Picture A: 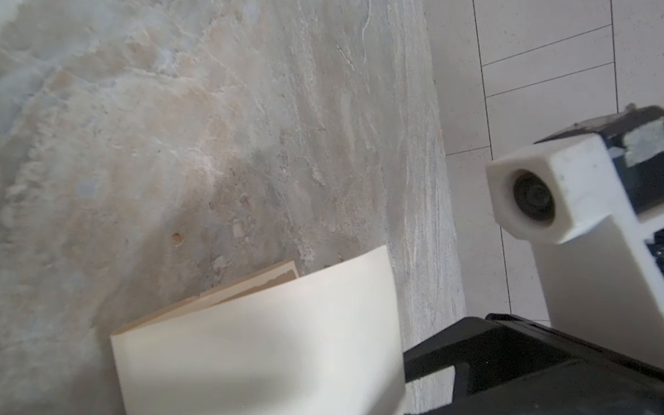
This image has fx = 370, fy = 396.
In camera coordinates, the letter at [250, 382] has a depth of 10.4 cm.
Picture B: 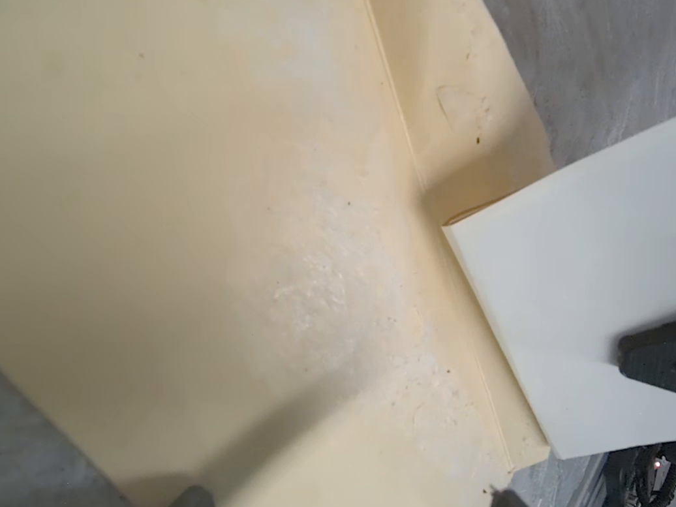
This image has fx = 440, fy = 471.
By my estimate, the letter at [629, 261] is 13.6 cm from the camera.
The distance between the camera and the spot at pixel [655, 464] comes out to 38.0 cm.
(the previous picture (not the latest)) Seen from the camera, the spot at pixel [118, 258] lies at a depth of 9.1 cm.
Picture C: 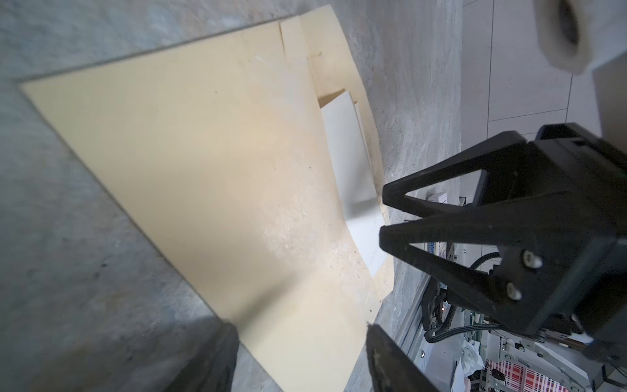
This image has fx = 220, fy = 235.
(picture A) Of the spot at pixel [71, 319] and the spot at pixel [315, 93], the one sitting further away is the spot at pixel [315, 93].
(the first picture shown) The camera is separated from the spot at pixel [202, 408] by 9.7 cm.
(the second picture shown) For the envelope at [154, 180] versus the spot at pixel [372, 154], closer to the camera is the envelope at [154, 180].
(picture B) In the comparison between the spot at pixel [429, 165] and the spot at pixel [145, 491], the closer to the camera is the spot at pixel [145, 491].
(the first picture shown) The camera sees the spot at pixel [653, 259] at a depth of 15.0 cm.
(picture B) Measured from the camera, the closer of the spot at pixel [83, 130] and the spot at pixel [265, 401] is the spot at pixel [83, 130].
